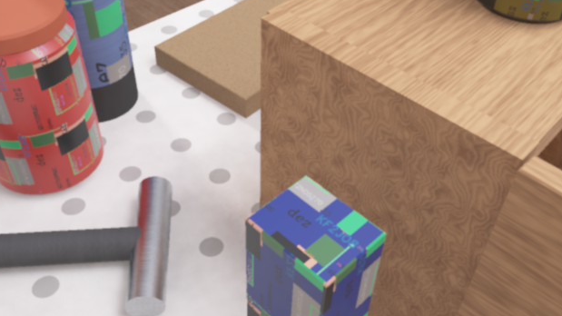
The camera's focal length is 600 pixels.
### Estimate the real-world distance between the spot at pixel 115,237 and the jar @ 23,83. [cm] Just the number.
12.4

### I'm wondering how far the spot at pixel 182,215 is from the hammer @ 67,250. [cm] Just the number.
9.1

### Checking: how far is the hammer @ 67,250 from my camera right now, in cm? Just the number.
43.2

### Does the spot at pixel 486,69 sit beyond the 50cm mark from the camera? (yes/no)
no

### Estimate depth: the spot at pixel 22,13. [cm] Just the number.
41.5

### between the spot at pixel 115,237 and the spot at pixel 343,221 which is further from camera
spot at pixel 115,237

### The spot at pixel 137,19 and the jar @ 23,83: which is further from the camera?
spot at pixel 137,19

